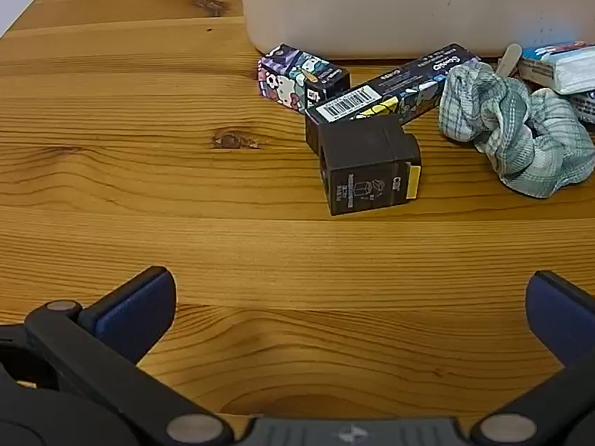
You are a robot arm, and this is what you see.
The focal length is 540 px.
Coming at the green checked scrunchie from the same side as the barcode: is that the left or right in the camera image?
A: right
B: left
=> B
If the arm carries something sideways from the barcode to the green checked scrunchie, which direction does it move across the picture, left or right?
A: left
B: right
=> B
